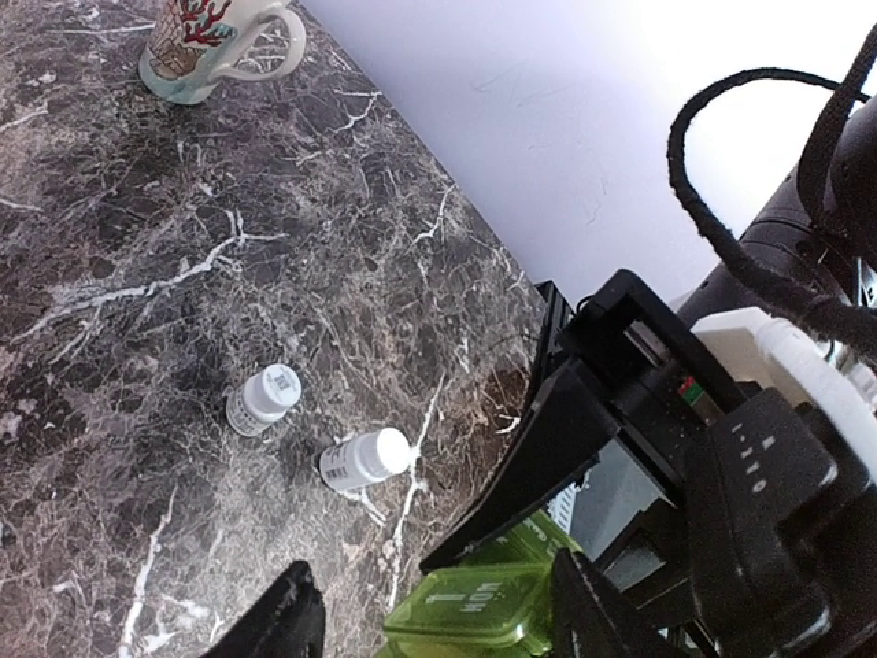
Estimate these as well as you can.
- What's the actual width across the small white bottle at (269, 394) (mm)?
- 28 millimetres
- How far is the cream mug from where the picture was taken (mm)?
- 275 millimetres
- Find the depth of the small white bottle at (269, 394). Measure in mm.
- 242 millimetres
